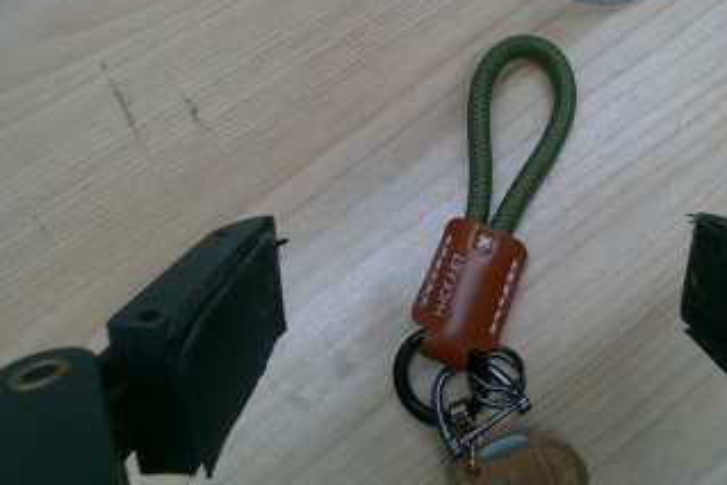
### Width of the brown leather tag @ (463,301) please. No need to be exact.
Best guess: 0.02 meters.

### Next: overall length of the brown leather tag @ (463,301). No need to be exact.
Looks like 0.04 meters.

